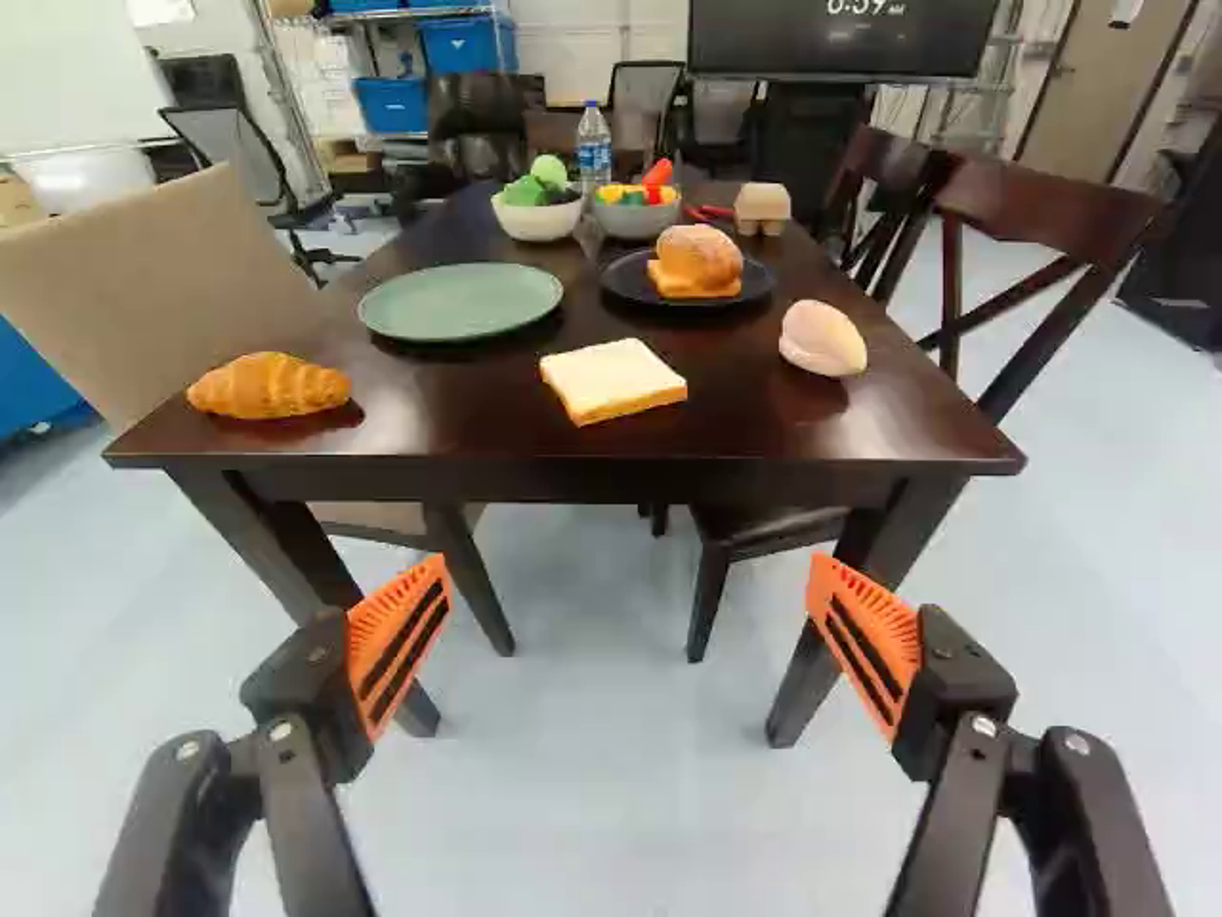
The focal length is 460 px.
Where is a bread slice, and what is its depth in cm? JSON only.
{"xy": [604, 381], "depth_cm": 42.5}
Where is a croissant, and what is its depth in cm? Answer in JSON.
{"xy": [260, 386], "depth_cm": 39.8}
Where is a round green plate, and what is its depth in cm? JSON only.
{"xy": [455, 300], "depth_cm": 61.9}
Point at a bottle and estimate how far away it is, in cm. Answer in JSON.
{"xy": [592, 132], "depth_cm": 85.0}
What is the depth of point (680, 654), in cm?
96.8
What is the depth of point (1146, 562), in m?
1.126
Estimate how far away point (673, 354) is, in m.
0.506
